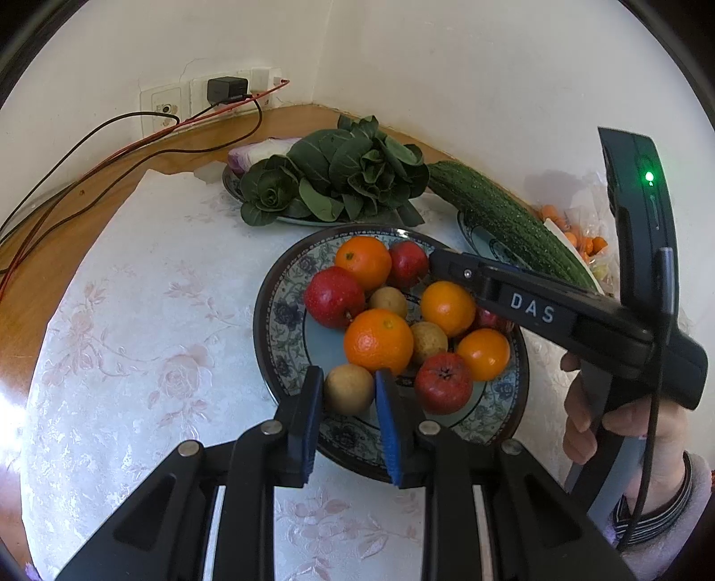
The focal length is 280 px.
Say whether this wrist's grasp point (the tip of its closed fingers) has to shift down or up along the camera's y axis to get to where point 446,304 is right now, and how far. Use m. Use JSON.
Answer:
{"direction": "up", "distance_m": 0.035}

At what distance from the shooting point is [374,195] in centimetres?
21.5

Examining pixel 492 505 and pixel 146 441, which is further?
pixel 146 441

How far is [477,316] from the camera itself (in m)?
0.16

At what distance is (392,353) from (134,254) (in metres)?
0.20

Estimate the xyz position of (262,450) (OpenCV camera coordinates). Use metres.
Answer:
(-0.024, 0.042, 0.068)

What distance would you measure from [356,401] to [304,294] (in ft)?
0.25

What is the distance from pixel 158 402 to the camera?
0.11 meters

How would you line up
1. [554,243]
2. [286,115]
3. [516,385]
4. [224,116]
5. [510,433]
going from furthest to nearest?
[286,115] > [224,116] > [554,243] > [516,385] > [510,433]

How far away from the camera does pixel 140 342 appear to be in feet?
0.41

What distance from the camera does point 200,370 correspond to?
12.7 centimetres

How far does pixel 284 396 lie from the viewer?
0.374 ft

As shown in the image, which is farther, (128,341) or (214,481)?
(128,341)

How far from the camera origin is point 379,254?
159 millimetres

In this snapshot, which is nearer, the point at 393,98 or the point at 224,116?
the point at 224,116

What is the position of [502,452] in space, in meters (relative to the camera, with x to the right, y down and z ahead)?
(0.046, 0.043, 0.062)

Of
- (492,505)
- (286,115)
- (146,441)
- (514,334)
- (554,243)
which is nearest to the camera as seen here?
(492,505)

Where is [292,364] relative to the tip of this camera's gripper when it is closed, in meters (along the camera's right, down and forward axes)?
(-0.027, -0.005, 0.002)

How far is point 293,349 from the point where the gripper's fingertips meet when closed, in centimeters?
3.1

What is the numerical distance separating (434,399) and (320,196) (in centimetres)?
15.0

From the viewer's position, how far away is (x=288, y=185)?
0.627ft

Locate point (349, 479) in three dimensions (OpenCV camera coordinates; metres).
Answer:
(0.001, 0.083, 0.111)

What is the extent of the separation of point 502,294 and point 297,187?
0.16 m

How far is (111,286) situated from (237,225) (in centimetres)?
11.1

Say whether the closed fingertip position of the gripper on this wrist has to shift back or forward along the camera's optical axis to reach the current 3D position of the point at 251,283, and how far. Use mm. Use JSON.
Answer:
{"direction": "forward", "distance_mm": 38}

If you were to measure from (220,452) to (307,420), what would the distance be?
3.1cm

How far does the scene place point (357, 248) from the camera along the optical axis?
0.16m
